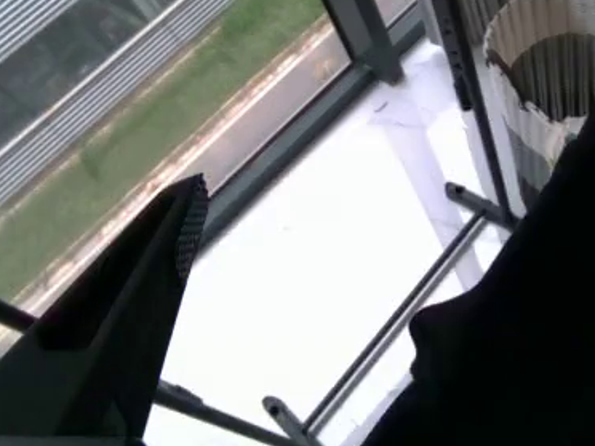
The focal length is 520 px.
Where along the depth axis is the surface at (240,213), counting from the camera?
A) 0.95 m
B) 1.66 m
B) 1.66 m
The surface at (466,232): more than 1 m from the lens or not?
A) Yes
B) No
A) Yes
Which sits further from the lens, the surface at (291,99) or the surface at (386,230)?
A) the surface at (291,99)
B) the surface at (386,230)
A) the surface at (291,99)
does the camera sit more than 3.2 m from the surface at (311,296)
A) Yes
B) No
B) No
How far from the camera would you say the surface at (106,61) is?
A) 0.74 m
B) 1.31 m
B) 1.31 m
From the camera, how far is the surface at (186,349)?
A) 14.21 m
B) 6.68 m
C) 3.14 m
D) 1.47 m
D) 1.47 m
